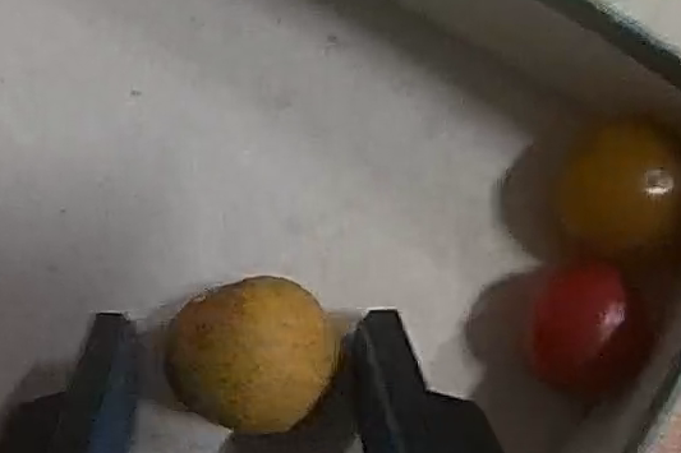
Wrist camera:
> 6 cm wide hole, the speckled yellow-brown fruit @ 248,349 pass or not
Yes
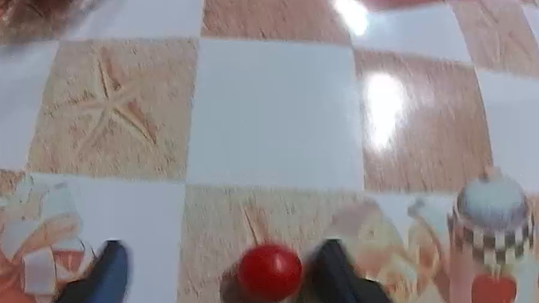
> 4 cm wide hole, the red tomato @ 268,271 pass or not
Yes
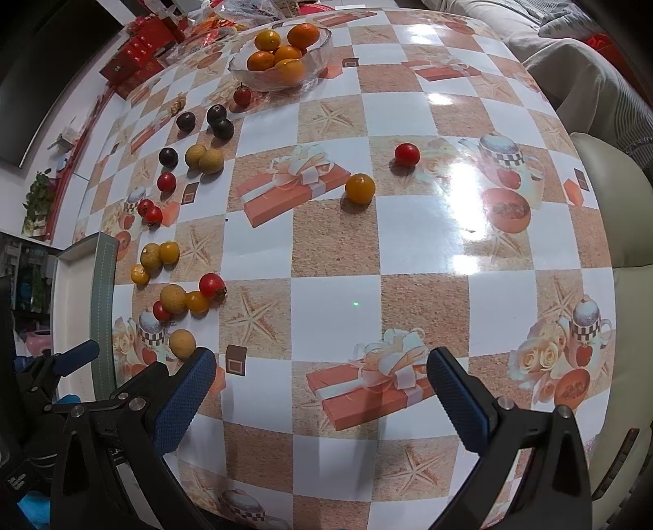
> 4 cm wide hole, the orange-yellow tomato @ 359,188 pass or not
Yes
